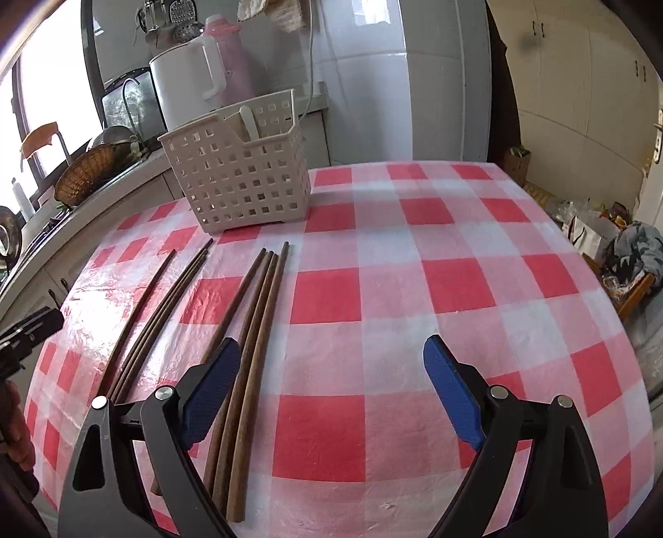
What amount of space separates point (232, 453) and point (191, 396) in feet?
0.33

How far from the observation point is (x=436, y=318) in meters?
0.18

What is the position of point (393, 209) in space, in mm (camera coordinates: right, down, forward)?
(71, -77, 291)

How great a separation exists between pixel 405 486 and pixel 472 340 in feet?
0.37

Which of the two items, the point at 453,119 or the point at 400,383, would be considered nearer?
the point at 400,383

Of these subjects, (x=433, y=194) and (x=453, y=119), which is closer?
(x=433, y=194)

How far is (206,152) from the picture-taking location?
22.6 centimetres

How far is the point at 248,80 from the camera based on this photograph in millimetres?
589

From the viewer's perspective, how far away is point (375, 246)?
9.80 inches

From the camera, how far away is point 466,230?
0.25m

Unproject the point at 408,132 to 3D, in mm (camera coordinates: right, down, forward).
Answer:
(149, -279, 434)

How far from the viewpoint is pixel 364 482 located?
110 mm

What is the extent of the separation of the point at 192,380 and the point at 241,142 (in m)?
0.23

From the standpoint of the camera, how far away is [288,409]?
14.9 centimetres

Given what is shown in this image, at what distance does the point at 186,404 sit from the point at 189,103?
639 millimetres

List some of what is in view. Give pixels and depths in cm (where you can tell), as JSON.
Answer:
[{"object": "white utensil handle", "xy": [249, 122], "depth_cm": 26.2}, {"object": "pink thermos", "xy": [228, 54]}, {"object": "floor", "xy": [642, 355]}]

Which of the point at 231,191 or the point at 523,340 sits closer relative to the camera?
the point at 523,340

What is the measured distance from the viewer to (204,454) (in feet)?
0.41
